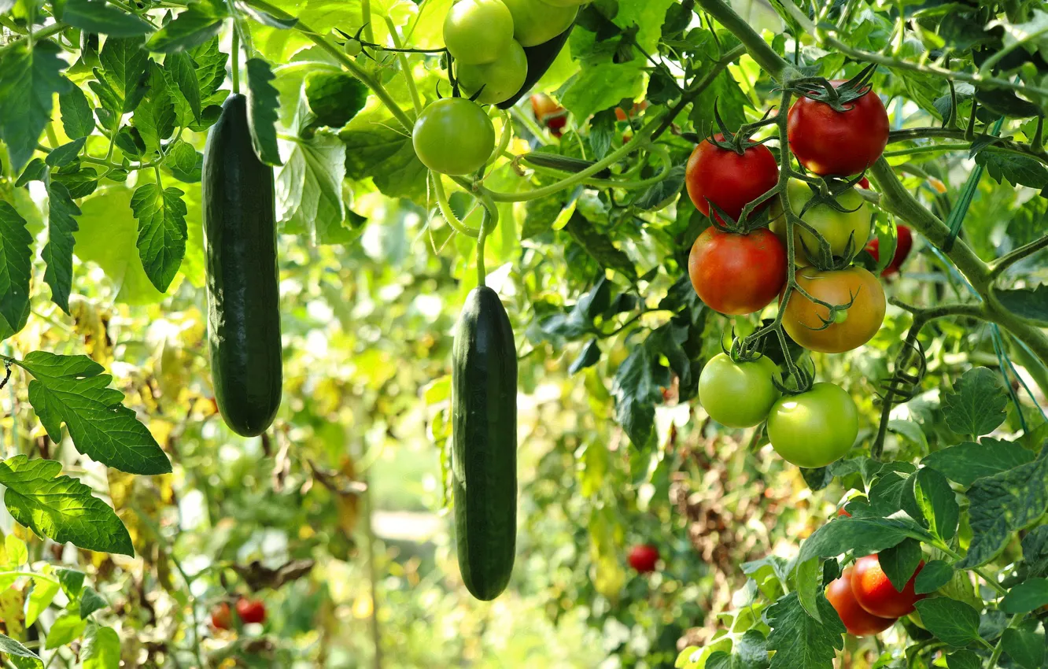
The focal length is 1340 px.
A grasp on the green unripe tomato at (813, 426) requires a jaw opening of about 2 in.
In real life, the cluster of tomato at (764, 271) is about 9 in long.
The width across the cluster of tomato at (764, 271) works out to 5 in.
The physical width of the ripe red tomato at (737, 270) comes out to 2 in.
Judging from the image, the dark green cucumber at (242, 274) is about 8 in long.
